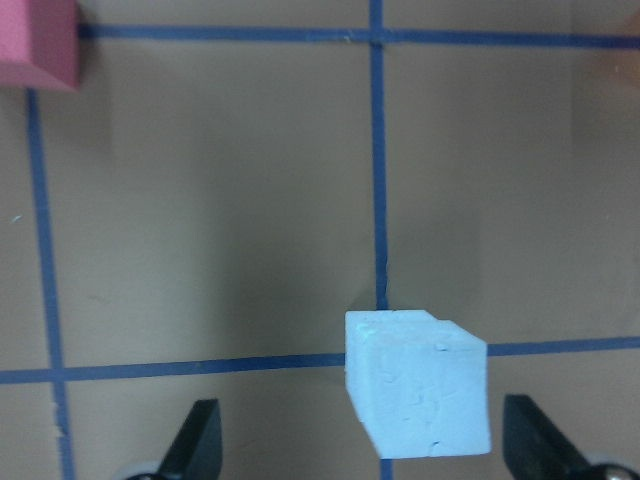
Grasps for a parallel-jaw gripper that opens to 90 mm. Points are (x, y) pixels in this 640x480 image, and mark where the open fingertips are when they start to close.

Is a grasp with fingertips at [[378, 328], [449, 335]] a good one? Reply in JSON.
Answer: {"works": false, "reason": "too_narrow"}

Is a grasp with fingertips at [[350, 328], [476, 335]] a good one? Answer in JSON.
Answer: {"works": true}

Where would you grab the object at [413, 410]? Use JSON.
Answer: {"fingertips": [[349, 414], [472, 325]]}

